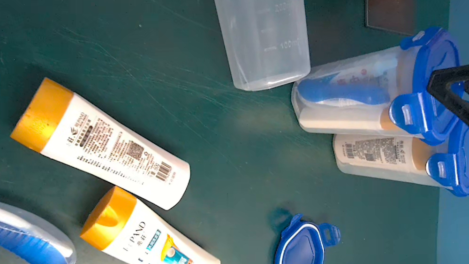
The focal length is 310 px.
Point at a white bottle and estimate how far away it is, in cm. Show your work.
Position in the image: (62, 127)
Opposite edges: (28, 107), (182, 194)
Size in pixels = √((182 − 28)² + (194 − 107)²) = 177 px
Real size ≈ 11.7 cm
Depth = focal length × real size ÷ size in pixels = 310 × 11.7 ÷ 177 = 20.5 cm
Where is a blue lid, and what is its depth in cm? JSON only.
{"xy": [419, 113], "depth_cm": 25.6}
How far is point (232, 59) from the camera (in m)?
0.275
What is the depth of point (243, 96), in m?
0.313
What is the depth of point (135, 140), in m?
0.226
